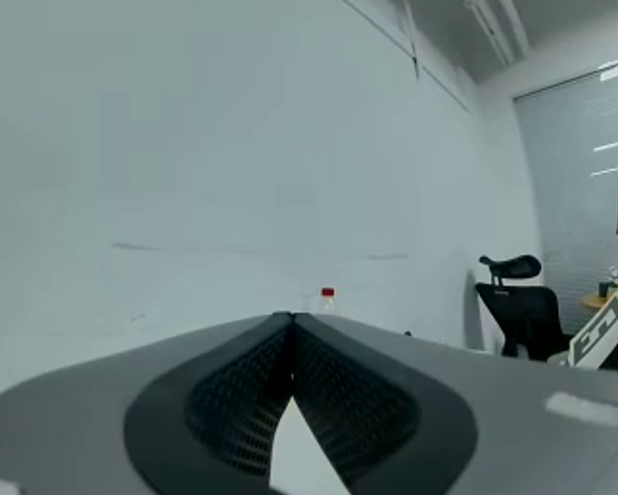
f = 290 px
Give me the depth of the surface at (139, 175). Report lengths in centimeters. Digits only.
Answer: 48
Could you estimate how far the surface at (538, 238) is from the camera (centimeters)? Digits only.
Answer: 192
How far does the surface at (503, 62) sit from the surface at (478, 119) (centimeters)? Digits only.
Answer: 63
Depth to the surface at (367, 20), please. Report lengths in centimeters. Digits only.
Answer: 102
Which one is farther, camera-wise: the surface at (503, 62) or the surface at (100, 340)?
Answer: surface at (503, 62)
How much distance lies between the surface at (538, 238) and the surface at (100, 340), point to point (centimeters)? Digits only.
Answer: 255
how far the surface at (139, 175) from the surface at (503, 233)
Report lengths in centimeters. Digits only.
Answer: 239
